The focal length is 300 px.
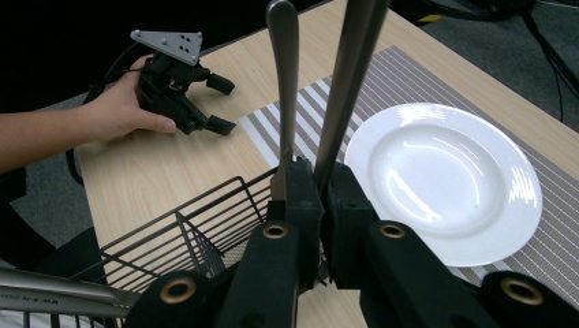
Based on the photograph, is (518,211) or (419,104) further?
(419,104)

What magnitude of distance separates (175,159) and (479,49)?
1.552 meters

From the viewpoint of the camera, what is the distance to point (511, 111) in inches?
16.53

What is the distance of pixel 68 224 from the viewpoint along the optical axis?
1.070m

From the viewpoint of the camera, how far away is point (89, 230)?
1.494 ft

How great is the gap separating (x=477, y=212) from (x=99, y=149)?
1.671ft

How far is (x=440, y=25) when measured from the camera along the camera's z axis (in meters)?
1.524

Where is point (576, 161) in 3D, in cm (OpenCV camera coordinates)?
(36.2, -0.2, 37.1)

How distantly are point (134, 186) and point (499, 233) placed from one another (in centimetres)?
43.5

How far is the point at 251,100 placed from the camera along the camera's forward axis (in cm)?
46.7

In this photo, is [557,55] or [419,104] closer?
[419,104]

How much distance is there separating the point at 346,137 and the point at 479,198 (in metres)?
0.178

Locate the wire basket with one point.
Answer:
[185,237]

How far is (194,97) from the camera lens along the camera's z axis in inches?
18.89

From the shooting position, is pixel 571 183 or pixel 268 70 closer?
pixel 571 183

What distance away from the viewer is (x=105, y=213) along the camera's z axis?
38.0cm

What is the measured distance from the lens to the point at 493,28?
1.480 meters

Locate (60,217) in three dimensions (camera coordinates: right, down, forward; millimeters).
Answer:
(-843, 201, 1087)
